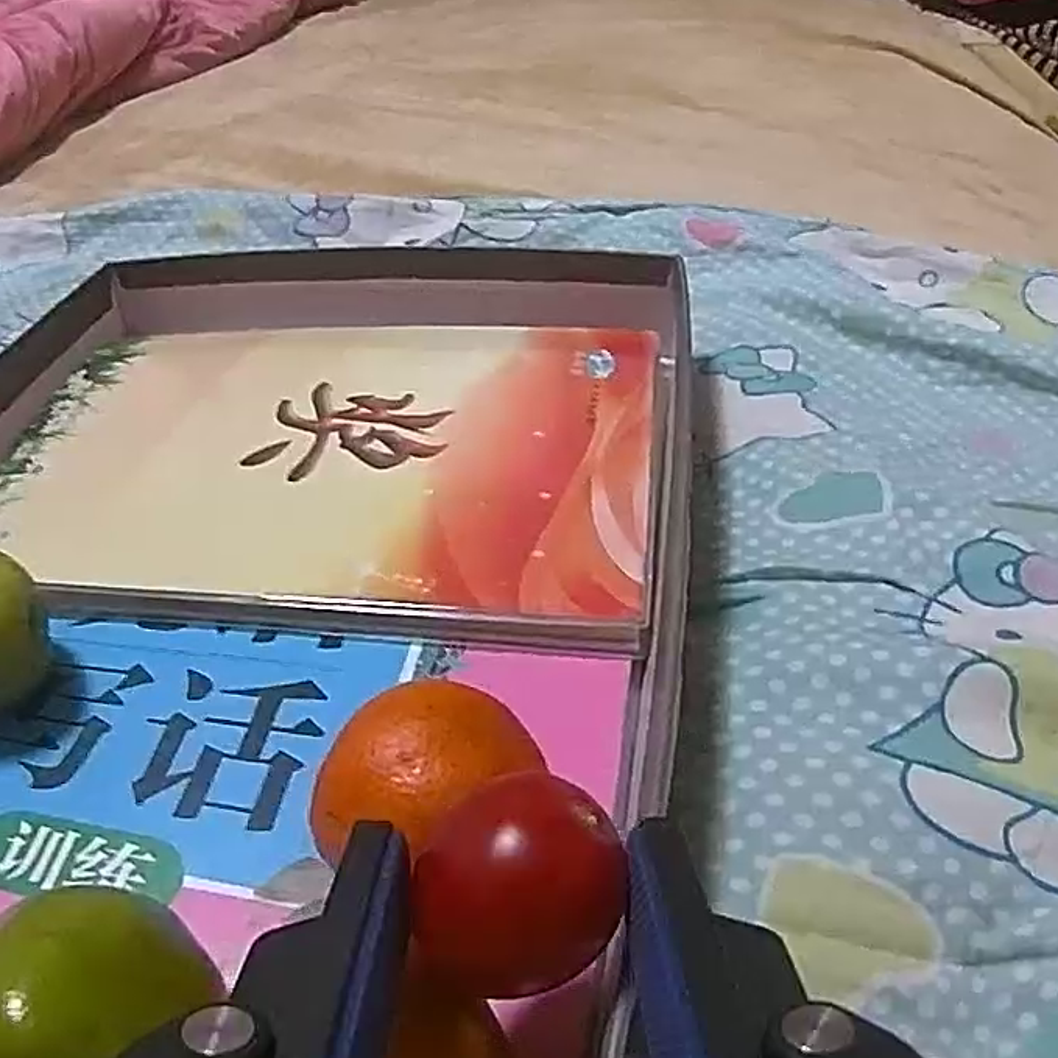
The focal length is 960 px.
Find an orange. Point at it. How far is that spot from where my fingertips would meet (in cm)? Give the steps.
Where the fingertips would meet: at (531, 865), depth: about 12.9 cm
Orange: at (421, 758), depth: about 14.7 cm
Ahead = object depth - fingertip depth = 14.7 - 12.9 = 1.8 cm
Right of the fingertips: about -1.7 cm
Down from the fingertips: about -1.2 cm
Total distance = sqrt(ahead^2 + right^2 + down^2) = sqrt(1.8^2 + (-1.7)^2 + (-1.2)^2) = 2.8 cm
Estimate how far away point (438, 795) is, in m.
0.143
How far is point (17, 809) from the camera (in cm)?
18.3
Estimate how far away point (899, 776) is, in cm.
17.6
